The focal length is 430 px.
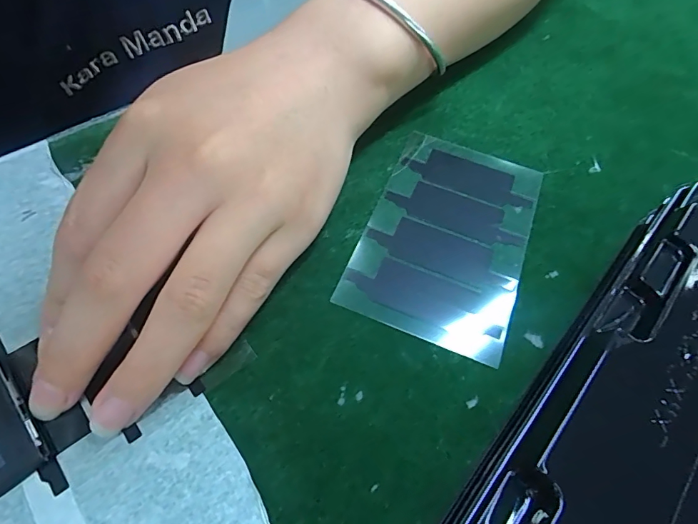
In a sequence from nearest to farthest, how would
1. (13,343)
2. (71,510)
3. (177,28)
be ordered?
(71,510), (13,343), (177,28)

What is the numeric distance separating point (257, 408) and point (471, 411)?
0.067 m

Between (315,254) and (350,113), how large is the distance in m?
0.054

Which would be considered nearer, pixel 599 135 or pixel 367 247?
pixel 367 247

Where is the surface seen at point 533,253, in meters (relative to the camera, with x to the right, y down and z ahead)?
(0.073, -0.004, 0.171)

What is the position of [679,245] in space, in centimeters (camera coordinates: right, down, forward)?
(10.4, -0.5, 13.7)

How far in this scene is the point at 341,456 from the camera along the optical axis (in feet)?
0.420

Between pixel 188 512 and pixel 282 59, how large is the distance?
0.470 ft

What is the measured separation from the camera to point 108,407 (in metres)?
0.122

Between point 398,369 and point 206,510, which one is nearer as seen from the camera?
point 206,510

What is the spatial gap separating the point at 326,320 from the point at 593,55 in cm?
21.4

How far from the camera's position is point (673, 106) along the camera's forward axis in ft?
0.735

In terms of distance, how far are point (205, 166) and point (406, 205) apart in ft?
0.277

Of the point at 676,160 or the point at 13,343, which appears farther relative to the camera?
the point at 676,160

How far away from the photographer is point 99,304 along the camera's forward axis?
4.50 inches

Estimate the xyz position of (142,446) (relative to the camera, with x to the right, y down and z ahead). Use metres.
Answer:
(-0.060, 0.054, 0.126)

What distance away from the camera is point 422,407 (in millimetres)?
137

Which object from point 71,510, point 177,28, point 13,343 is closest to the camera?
point 71,510

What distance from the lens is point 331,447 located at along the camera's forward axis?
129 millimetres

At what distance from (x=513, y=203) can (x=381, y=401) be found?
0.100m

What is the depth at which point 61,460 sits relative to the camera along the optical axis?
123 mm

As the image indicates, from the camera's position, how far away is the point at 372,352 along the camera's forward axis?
14.4 centimetres

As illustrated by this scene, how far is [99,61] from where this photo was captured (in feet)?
0.639
